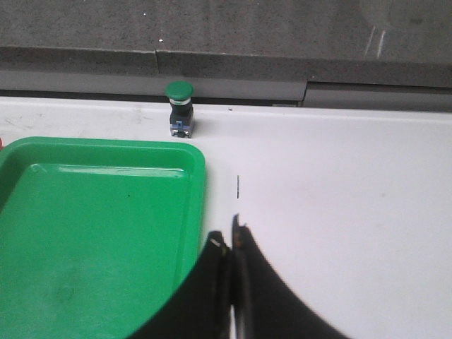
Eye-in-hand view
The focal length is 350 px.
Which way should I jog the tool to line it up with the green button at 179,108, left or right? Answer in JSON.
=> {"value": "left"}
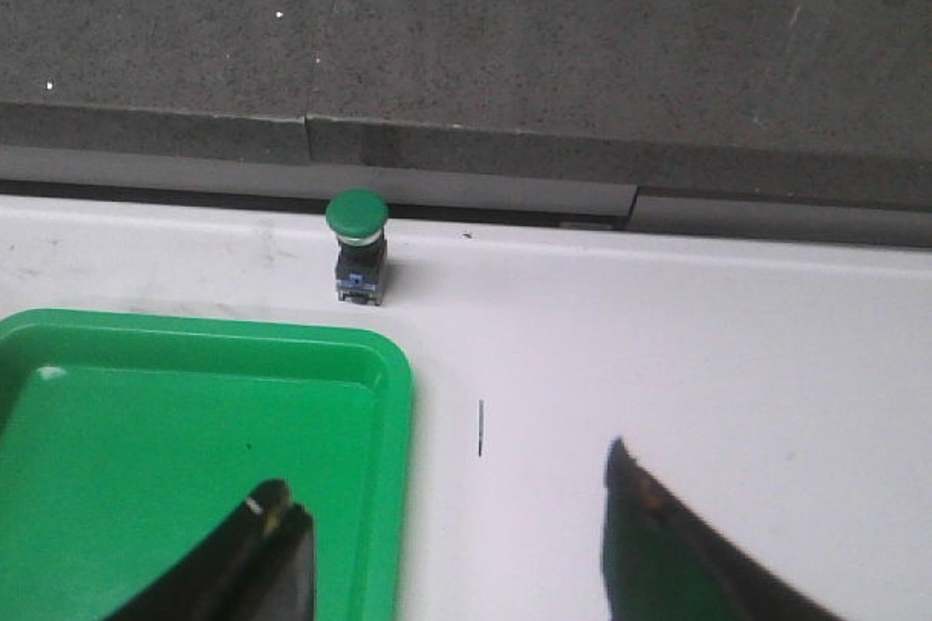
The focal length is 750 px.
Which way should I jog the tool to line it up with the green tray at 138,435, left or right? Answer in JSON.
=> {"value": "left"}
